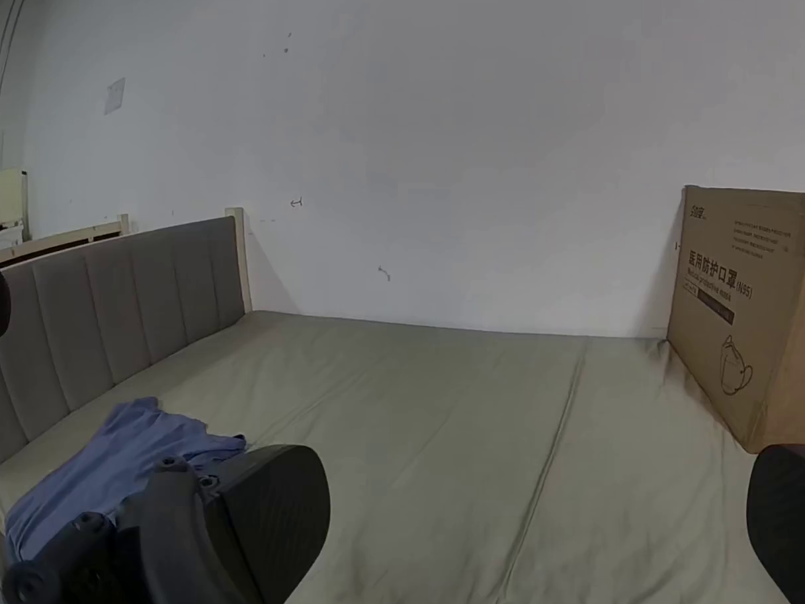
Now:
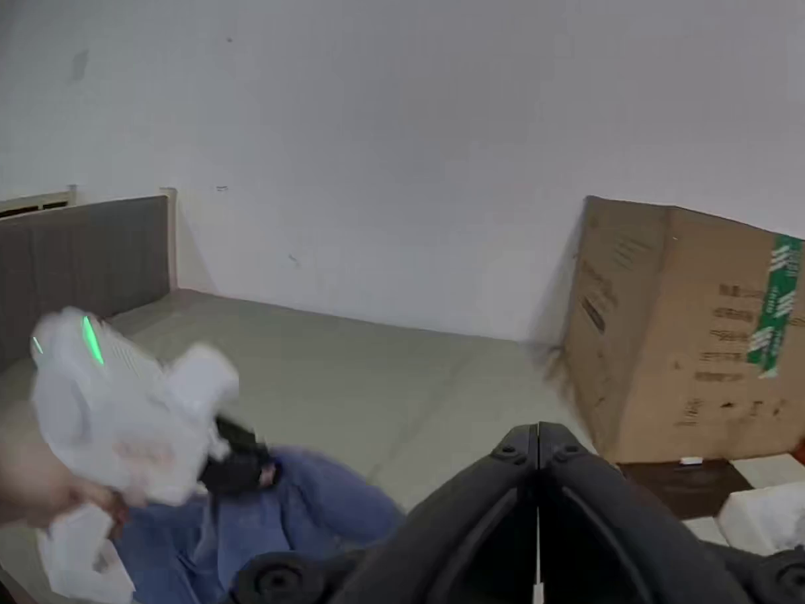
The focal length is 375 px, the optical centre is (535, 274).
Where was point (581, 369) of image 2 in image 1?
[702, 361]
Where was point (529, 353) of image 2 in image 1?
[640, 348]
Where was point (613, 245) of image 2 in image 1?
[734, 233]
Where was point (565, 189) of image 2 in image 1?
[664, 179]
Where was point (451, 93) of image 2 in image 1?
[539, 88]
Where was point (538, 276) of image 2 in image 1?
[642, 270]
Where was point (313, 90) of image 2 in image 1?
[389, 94]
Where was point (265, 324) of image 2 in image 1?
[360, 341]
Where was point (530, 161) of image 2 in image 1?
[627, 153]
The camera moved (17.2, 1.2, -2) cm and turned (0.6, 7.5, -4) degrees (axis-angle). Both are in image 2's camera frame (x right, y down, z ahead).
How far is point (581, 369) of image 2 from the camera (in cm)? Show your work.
In image 1: (702, 361)
Lens distortion: too large to triangulate
Depth by eye ≈ 94.8 cm
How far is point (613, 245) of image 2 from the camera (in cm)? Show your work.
In image 1: (734, 233)
Lens distortion: too large to triangulate
Depth by eye ≈ 85.1 cm
